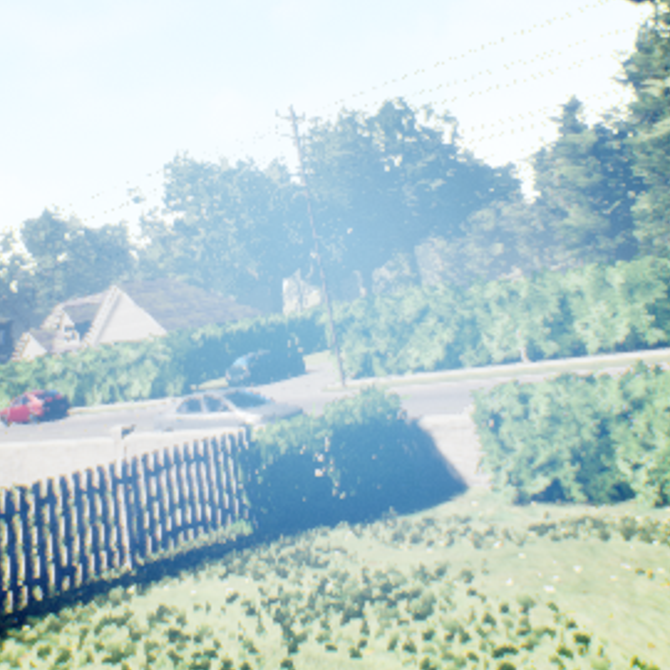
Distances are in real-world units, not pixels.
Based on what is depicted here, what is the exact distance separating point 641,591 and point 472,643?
187 centimetres

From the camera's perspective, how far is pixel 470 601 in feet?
24.2

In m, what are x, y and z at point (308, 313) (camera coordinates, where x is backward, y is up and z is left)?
(-64.30, 2.12, 2.31)

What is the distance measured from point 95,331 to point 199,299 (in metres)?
8.63

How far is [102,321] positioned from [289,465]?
172 ft

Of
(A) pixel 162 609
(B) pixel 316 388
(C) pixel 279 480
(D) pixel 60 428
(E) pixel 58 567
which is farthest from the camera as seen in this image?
(D) pixel 60 428

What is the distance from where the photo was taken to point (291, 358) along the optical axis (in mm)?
44387

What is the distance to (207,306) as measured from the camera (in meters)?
62.3

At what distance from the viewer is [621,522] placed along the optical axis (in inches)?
402

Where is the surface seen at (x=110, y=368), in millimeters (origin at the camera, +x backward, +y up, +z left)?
(-47498, -1710, 13526)

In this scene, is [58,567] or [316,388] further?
[316,388]

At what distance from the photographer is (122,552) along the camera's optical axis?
10.3 meters

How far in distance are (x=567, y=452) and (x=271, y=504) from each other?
4.41 metres

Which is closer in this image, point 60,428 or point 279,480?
point 279,480

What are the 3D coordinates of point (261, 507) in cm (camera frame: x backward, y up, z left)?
(-1334, -261, 124)

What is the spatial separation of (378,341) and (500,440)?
70.7ft

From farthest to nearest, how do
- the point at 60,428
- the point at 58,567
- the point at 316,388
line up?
the point at 60,428
the point at 316,388
the point at 58,567

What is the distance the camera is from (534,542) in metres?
9.34

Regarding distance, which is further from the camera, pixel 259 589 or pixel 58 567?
pixel 58 567

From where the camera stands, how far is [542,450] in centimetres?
1280

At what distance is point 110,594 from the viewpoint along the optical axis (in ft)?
29.2

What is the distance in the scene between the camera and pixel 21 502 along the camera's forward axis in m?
9.14

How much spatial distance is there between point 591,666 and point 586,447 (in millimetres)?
6598
